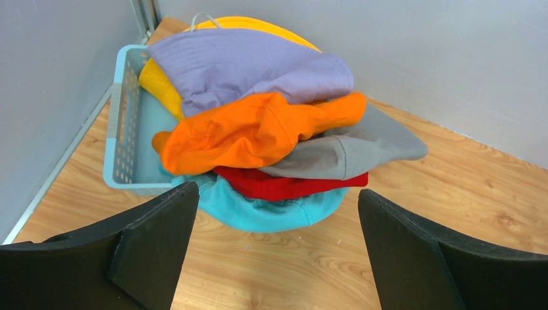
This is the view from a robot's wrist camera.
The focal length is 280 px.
> Quick one: fingertip distance to the red hat near [284, 185]?
1. 26.2 centimetres
2. 16.7 centimetres
3. 10.6 centimetres
2
> The yellow hat near [158, 84]: still ahead of the fingertips after they advance 11 centimetres in the direction they face?
1. Yes
2. No
1
> Which of the light blue basket near [123, 139] and the orange hat near [251, 132] sits nearer to my fingertips?
1. the light blue basket
2. the orange hat
2
> Please find the distance between the teal hat near [271, 210] and the gripper's fingertips.
1. 34.2 centimetres
2. 70.1 centimetres
3. 16.7 centimetres
4. 8.1 centimetres
3
> Say the depth of the lavender hat near [251, 68].
1. 20.8 centimetres
2. 10.5 centimetres
3. 81.8 centimetres
4. 41.3 centimetres
4
> How far would my fingertips travel in a straight line to get to the grey hat near [351, 148]?
1. 49.8 centimetres
2. 11.1 centimetres
3. 18.3 centimetres
4. 30.2 centimetres
3
